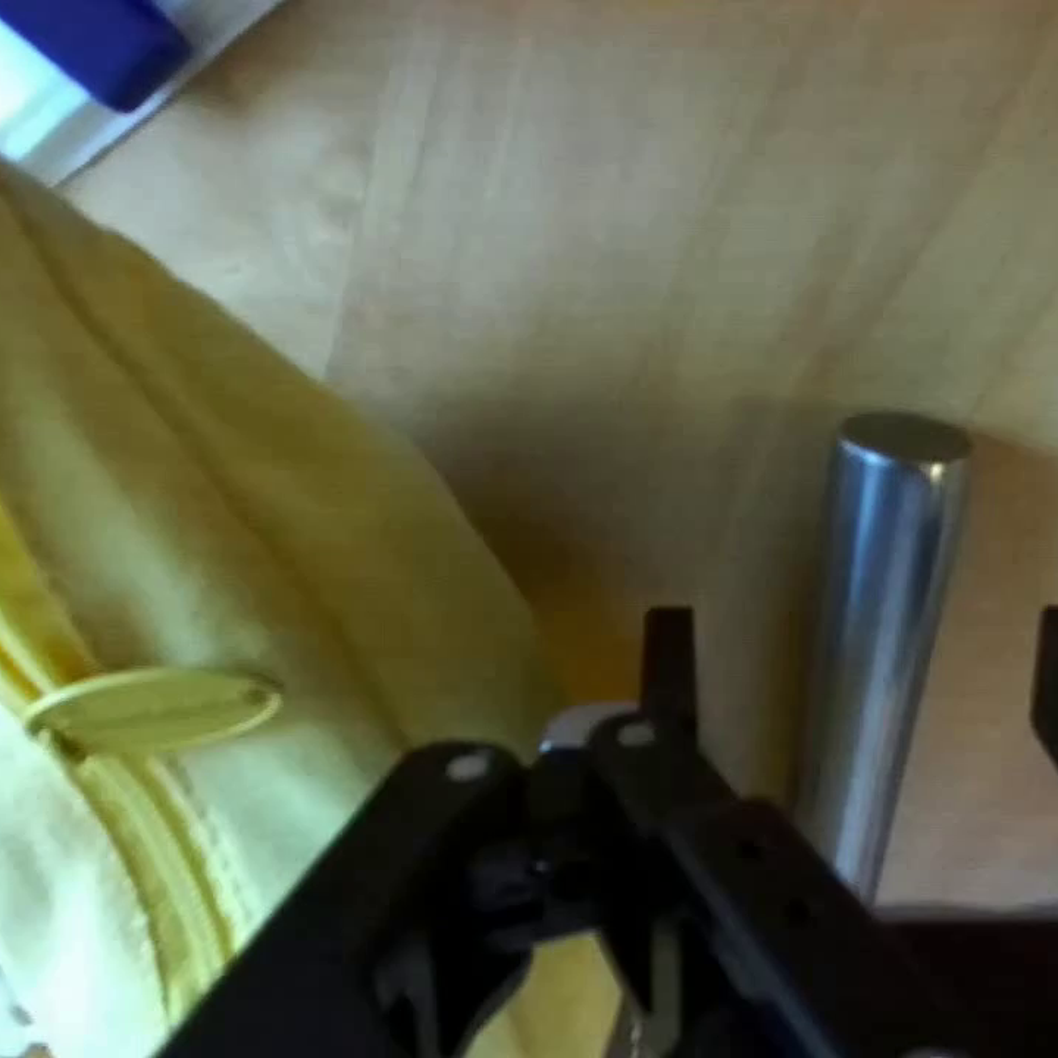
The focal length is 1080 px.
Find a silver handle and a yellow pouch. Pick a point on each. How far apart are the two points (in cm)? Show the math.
Silver handle: at (886, 632), depth ~ 17.7 cm
Yellow pouch: at (216, 559), depth ~ 11.3 cm
Difference in the image plane ~ 8.3 cm
Depth difference = 17.7 - 11.3 = 6.4 cm
Straight-line distance = sqrt(difference in the image plane**2 + depth difference**2) = sqrt(8.3**2 + 6.4**2) = 10.5 cm
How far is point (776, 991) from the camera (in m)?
0.08
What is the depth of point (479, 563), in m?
0.15
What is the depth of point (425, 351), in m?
0.18
